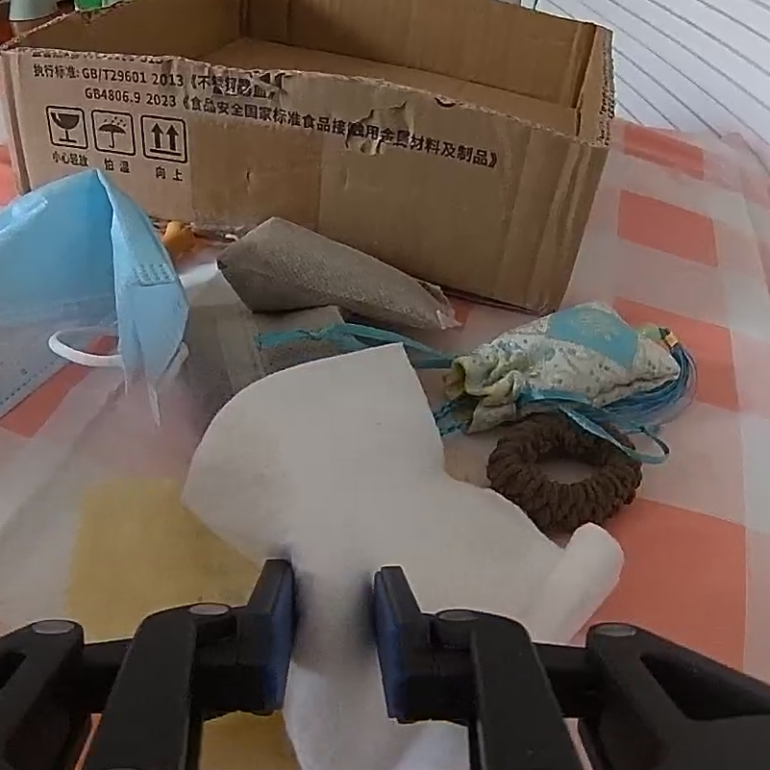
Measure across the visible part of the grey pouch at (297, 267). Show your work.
Physical size ≈ 6.8 cm
Edges: (219, 259), (420, 281)
Size in the image = sqrt((420 - 219)^2 + (281 - 259)^2) = 202 px
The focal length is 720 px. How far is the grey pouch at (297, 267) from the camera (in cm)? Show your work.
Depth = focal length * physical size / size in the image = 720 * 6.8 / 202 = 24.2 cm
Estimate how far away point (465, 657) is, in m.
0.10
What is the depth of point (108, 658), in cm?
9.0
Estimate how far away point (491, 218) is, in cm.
24.1
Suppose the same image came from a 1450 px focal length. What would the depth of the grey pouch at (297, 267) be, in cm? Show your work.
Depth = focal length * physical size / size in the image = 1450 * 6.8 / 202 = 48.8 cm
